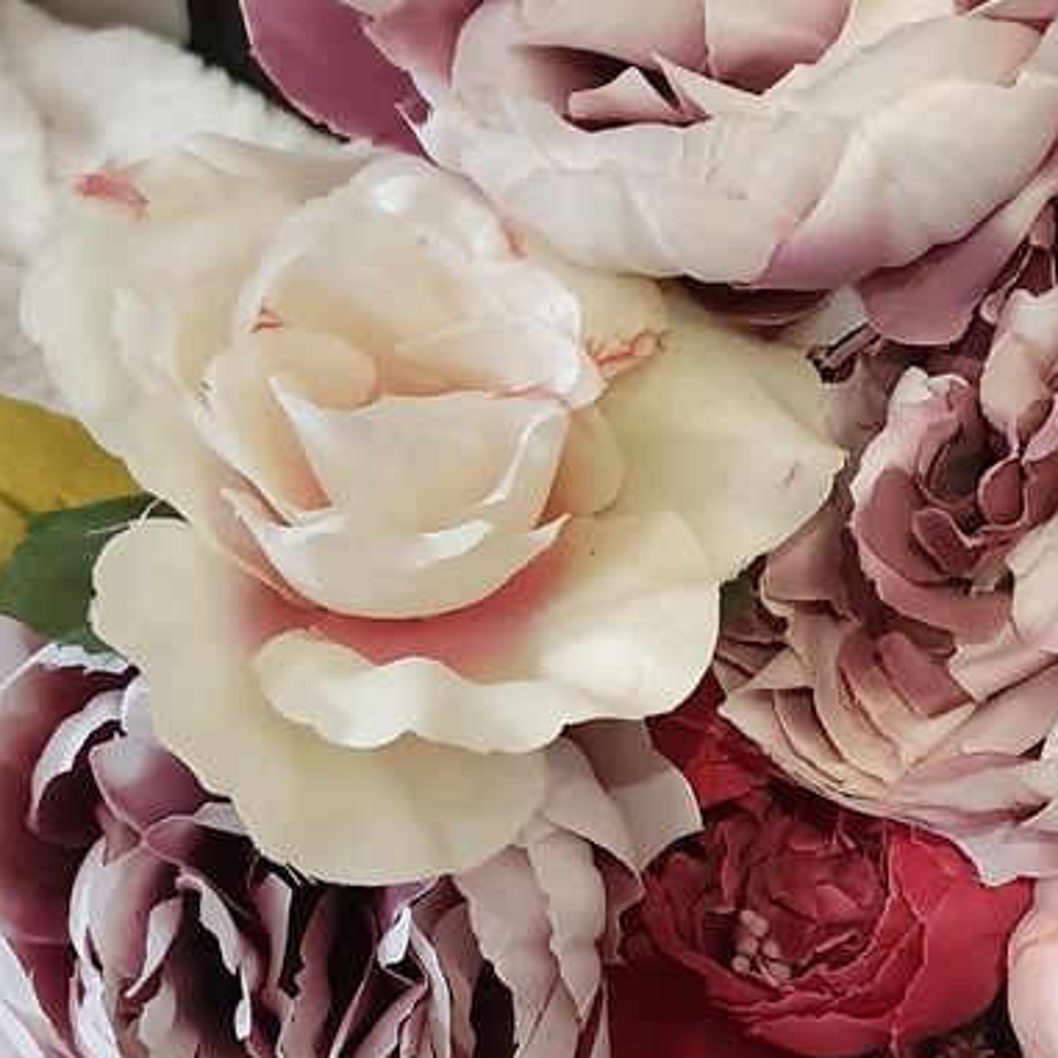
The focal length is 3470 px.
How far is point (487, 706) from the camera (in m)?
0.38
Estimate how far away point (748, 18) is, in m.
0.39
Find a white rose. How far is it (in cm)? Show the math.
Pixel: (401, 490)
Opposite edges: (51, 234), (678, 698)
Apparent size = √((678 - 51)² + (698 - 234)²) = 780 px
True size ≈ 8.6 cm
Depth = focal length × true size / apparent size = 3470 × 8.6 / 780 = 38.3 cm
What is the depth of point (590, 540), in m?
0.39
